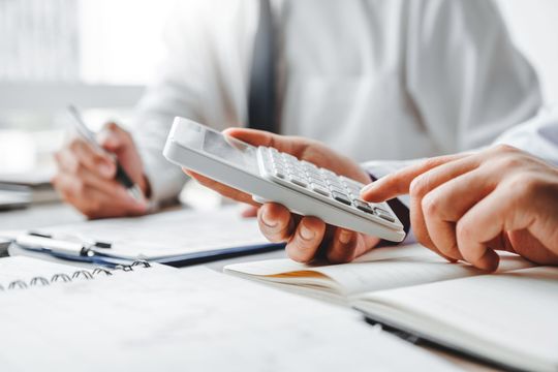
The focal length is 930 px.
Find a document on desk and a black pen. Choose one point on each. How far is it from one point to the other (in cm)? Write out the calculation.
Document on desk: at (172, 235), depth ≈ 75.2 cm
Black pen: at (94, 143), depth ≈ 89.1 cm
Gap across the image ≈ 12.1 cm
Depth gap = 89.1 − 75.2 = 13.9 cm
Straight-line distance = √(gap across the image² + depth gap²) = √(12.1² + 13.9²) = 18.4 cm
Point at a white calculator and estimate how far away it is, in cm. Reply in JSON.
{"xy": [279, 180], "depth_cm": 60.0}
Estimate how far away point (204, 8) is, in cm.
126.4
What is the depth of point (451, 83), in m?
1.124
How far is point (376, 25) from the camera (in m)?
1.192
